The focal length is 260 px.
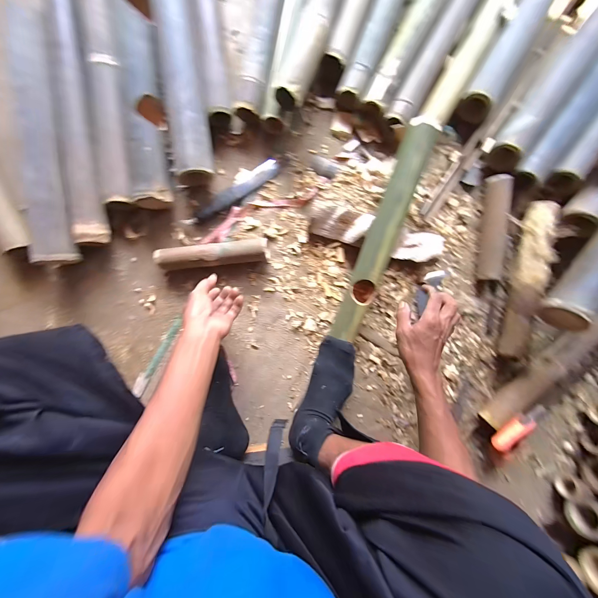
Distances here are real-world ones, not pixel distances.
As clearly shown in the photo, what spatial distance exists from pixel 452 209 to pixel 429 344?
0.37 m

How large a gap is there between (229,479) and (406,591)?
29.4 centimetres

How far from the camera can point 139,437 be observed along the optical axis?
0.31 metres

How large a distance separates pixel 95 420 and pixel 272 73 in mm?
686

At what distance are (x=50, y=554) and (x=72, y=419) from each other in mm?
137

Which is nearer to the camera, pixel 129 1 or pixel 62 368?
pixel 62 368

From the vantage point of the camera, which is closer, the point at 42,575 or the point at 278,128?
the point at 42,575

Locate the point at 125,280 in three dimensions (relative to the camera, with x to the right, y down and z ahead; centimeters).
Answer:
(-38.7, -4.1, 57.4)

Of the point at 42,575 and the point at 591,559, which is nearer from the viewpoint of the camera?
the point at 42,575

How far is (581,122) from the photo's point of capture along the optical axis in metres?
0.57

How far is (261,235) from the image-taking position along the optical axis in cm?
58.1

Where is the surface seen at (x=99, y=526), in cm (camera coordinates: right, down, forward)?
(-19.6, 22.3, 25.3)

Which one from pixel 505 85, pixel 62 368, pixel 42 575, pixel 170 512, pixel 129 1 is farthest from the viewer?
pixel 505 85

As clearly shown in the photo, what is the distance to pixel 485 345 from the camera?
61.1 centimetres

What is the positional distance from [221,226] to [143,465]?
45.3cm

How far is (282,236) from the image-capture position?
1.964 ft

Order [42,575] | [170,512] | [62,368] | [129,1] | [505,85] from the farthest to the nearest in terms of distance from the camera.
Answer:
[505,85] > [129,1] > [62,368] > [170,512] > [42,575]

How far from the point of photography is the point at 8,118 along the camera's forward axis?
1.671ft

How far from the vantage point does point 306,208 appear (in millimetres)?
594

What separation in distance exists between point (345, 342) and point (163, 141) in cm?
54.9

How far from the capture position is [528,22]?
0.56m

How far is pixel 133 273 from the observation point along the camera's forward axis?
576 millimetres

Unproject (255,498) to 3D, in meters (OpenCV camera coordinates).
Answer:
(-0.061, 0.278, 0.360)
